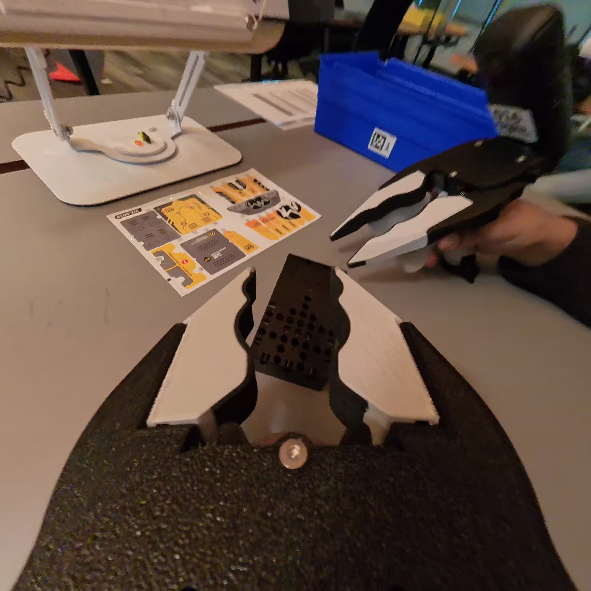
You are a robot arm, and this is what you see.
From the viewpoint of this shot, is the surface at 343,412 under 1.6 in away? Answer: no
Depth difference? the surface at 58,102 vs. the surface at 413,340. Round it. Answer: around 11 in
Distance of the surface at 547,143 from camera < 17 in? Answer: yes
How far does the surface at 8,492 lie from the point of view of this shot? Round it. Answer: around 5 in
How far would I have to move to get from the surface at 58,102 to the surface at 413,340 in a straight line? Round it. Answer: around 22 in
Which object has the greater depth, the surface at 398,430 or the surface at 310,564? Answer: the surface at 398,430
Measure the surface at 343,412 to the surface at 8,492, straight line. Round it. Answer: around 7 in
